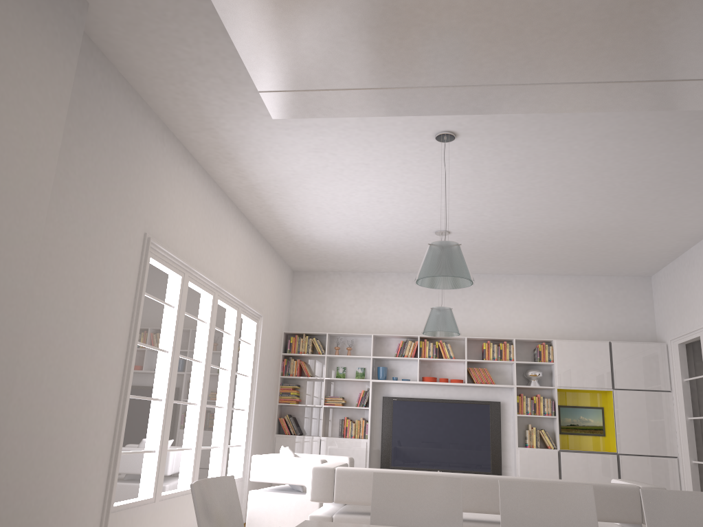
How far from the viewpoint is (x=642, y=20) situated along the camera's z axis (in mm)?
3247

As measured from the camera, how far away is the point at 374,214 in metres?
6.94

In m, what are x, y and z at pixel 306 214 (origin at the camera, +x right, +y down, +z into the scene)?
(-0.52, -0.57, 7.03)

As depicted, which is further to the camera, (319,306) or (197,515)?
(319,306)

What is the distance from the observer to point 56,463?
369 cm

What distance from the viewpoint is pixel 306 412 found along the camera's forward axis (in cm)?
899

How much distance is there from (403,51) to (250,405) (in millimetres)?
5167

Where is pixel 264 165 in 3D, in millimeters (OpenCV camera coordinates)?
(-828, -932, 5758)

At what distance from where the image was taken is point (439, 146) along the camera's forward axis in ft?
17.1

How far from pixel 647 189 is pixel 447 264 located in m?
2.64

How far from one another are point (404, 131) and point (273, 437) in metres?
5.29

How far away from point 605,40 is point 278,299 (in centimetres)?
617

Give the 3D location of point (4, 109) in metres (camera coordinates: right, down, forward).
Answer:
(-1.67, -0.74, 2.92)

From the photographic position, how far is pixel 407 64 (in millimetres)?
3742

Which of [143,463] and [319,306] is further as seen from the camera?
[319,306]

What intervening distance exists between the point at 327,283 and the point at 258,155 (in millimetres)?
4233

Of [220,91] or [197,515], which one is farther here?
[220,91]

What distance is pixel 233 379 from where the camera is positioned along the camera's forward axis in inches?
270

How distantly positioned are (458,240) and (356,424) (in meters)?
3.00

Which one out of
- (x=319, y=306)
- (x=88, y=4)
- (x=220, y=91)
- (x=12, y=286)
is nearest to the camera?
(x=12, y=286)

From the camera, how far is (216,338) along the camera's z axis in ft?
21.2

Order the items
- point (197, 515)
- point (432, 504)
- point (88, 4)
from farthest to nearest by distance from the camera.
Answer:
point (88, 4), point (432, 504), point (197, 515)

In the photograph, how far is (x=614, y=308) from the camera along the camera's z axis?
8890 mm
